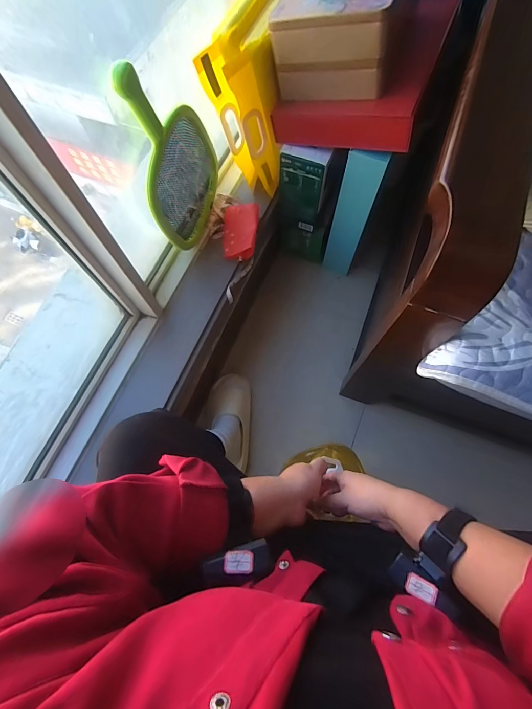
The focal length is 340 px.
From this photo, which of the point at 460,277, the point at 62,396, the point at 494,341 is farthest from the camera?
the point at 62,396

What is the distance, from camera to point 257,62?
2.113 feet

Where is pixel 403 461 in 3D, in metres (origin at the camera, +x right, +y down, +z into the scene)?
(0.378, 0.294, 0.935)

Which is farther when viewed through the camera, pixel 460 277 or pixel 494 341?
pixel 494 341

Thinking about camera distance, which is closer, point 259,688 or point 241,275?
point 259,688

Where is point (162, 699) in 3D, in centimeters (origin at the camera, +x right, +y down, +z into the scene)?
(-5.5, 18.4, 18.2)

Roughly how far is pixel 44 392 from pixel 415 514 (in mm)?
713

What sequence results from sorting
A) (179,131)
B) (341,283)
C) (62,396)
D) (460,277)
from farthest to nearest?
(341,283)
(62,396)
(179,131)
(460,277)

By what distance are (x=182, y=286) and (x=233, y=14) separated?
0.52 metres

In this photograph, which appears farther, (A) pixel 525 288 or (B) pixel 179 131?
(B) pixel 179 131

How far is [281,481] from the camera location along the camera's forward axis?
0.40 m

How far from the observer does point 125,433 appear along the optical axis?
1.467 ft

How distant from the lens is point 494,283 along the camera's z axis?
37.7cm

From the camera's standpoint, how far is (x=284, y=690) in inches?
7.31

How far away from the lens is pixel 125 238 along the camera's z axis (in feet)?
2.10

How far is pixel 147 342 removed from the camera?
72.5 centimetres

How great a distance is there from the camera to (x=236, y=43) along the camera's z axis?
641 millimetres

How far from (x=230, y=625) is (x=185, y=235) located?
0.72m

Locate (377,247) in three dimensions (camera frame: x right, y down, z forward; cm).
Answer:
(33.4, -32.2, 102.2)

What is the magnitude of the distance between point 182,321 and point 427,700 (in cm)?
66.7

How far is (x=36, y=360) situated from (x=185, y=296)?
1.135 ft

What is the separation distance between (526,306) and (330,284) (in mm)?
574

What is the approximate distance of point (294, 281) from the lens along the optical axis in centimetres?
104.3
